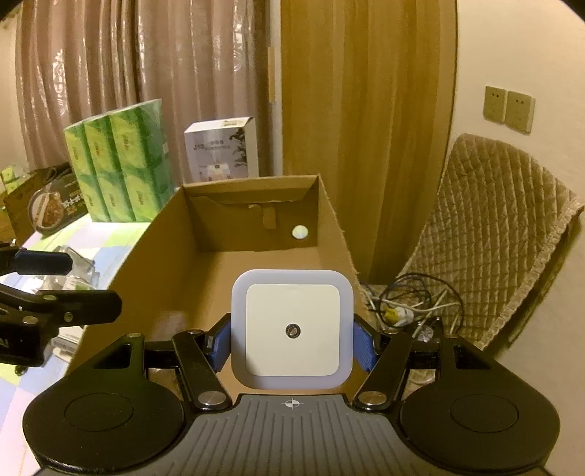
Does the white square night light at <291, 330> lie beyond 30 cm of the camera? No.
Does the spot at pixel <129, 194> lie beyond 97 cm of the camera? No.
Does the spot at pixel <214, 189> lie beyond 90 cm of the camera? No.
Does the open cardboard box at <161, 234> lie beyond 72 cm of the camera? No.
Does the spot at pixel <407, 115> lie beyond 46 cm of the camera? Yes.
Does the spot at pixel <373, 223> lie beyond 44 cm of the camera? Yes.
